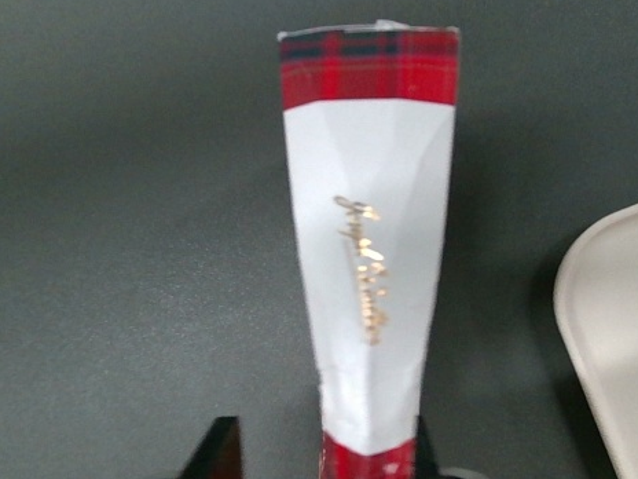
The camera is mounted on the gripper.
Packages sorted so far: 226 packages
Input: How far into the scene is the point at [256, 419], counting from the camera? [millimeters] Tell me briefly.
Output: About 219 mm.
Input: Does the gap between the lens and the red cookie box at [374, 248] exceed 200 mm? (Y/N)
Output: N
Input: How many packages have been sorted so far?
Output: So far, 226 packages have been sorted.
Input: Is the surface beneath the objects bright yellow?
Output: No, the surface is dark grey.
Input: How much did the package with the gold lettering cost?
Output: The photo doesn't show a price, so I can't tell how much it cost.
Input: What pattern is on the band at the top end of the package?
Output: Red and dark plaid
